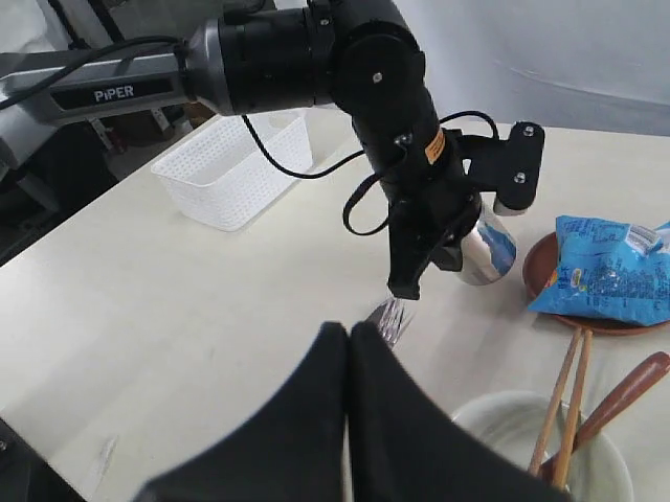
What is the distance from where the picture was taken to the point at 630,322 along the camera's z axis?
447 mm

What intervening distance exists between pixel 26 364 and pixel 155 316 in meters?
0.165

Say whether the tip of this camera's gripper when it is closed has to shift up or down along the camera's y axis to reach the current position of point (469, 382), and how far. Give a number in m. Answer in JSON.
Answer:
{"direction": "down", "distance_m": 0.104}

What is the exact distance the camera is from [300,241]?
690mm

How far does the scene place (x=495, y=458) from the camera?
0.066 metres

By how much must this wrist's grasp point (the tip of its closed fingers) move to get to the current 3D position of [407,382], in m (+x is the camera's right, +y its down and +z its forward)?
(0.011, -0.007, -0.031)

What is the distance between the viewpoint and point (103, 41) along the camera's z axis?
2.901 m

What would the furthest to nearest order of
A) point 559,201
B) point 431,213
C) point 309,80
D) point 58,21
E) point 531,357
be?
point 58,21 → point 559,201 → point 531,357 → point 431,213 → point 309,80

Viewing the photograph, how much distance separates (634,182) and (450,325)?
0.974 feet

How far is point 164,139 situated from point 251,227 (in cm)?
235.2

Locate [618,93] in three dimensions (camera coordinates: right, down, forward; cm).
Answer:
(52.9, -25.4, 97.1)

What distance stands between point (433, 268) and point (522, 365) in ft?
0.506

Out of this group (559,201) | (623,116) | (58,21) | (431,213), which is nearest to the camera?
(431,213)

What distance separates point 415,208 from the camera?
38.0 cm

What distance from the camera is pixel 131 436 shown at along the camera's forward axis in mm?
516

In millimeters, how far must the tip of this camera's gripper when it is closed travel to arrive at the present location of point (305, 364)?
29

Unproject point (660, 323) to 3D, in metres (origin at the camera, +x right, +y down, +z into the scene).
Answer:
(0.277, 0.080, 0.443)

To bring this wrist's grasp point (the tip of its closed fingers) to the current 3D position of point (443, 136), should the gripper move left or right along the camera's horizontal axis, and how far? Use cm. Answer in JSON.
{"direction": "right", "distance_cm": 7.5}

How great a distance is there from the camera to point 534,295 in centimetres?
50.1

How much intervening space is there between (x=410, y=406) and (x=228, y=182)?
0.652m

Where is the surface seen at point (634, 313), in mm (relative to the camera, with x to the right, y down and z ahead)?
(254, 71, 440)

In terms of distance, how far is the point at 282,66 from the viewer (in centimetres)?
30.8

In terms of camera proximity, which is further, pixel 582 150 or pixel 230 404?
pixel 582 150

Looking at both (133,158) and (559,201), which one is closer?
(559,201)

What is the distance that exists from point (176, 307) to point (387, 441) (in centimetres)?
61.9

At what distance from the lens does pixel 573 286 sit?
46.4 centimetres

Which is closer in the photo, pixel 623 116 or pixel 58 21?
pixel 623 116
